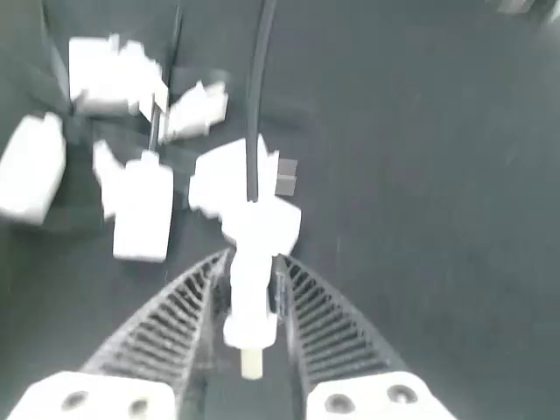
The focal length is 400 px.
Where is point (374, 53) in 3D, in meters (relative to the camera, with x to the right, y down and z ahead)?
(0.088, -0.133, 0.353)

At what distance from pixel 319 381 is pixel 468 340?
255mm

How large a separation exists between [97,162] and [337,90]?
19.6 cm

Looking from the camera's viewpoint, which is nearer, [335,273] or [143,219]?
[143,219]

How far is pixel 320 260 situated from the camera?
28.7cm

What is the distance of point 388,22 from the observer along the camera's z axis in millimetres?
366

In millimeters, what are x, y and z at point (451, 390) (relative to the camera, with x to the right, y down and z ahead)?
(122, 130, 277)

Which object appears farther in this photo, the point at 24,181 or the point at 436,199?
the point at 436,199

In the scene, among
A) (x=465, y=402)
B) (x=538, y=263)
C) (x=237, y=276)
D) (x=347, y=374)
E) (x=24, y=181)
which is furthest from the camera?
(x=538, y=263)

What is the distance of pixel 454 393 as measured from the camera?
0.277 meters

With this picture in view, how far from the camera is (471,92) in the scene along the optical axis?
36.1cm

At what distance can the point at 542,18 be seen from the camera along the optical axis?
408 millimetres

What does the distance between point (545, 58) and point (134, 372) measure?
46.5 centimetres

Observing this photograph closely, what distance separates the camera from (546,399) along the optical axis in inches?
11.31

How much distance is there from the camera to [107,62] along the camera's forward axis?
27.7cm

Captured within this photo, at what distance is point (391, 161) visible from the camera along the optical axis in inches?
12.74

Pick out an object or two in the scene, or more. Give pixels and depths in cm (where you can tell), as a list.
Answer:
- white corded plug [250,297]: 12.2 cm
- two-prong plug [241,189]

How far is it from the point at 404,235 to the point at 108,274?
0.214 m
